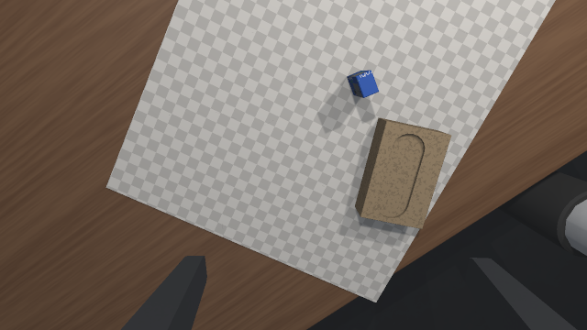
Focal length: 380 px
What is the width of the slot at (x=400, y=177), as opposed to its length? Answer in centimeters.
4 cm
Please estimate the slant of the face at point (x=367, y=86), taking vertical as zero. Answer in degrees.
90°
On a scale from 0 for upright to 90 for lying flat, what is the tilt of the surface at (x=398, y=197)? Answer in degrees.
90°
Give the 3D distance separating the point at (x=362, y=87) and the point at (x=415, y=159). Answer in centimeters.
11 cm
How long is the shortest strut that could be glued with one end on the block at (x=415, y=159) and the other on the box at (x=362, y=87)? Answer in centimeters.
4 cm
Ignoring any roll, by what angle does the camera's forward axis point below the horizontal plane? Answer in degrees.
77°
